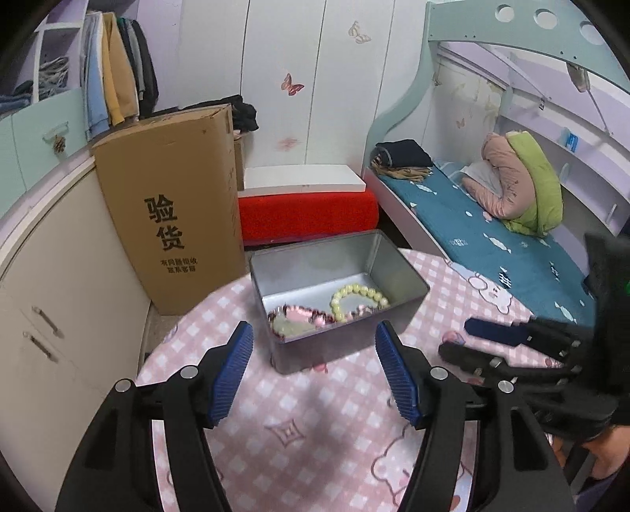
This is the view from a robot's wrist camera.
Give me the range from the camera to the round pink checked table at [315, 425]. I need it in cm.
Around 17.2 cm.
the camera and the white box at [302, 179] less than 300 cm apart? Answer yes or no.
Yes.
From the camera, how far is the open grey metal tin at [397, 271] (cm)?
Around 24.5 cm.
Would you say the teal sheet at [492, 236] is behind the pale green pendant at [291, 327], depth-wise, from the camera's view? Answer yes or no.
Yes.
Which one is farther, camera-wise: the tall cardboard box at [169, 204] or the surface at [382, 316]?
The tall cardboard box at [169, 204].
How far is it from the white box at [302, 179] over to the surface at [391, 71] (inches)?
Around 35.4 in.
